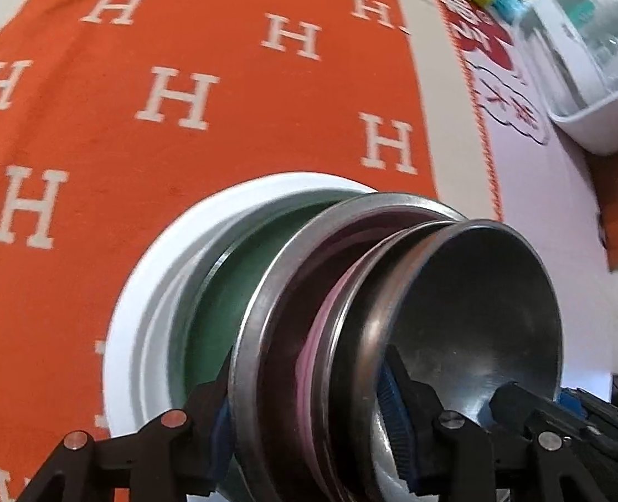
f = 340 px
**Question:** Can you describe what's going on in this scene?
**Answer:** Several bowls and dishes are nested together at a tilt on an orange cloth patterned with pale letter H's. Black gripper fingers reach in from the bottom edge, close to the metal bowls. A pinkish surface and part of a white container show at the upper right.

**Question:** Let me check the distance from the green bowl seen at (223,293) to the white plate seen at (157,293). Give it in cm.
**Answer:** distance from the green bowl seen at (223,293) to the white plate seen at (157,293) is roughly 3.0 cm

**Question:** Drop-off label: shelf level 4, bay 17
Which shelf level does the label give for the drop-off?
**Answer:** The label gives shelf level 4.

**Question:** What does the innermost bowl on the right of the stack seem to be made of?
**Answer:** It seems to be made of shiny metal, probably stainless steel.

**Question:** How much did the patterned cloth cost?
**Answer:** Can't tell from the photo.

